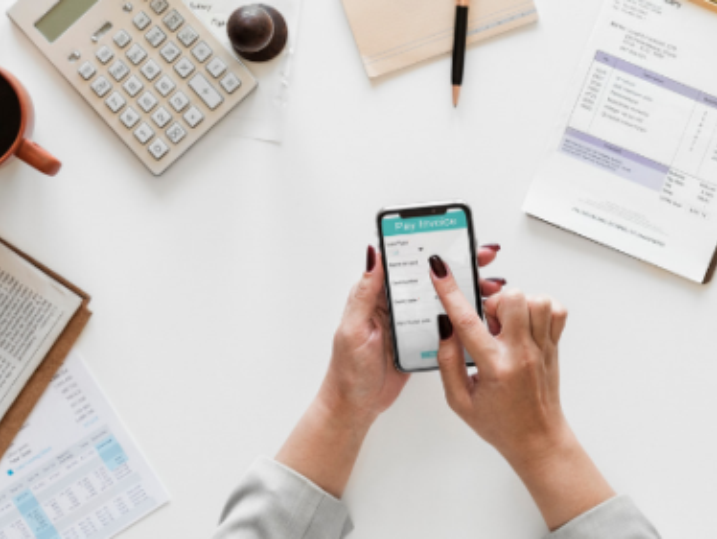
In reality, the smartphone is 7.0 centimetres wide.
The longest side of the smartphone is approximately 12.7 centimetres.
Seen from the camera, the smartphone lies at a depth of 67.1 centimetres.
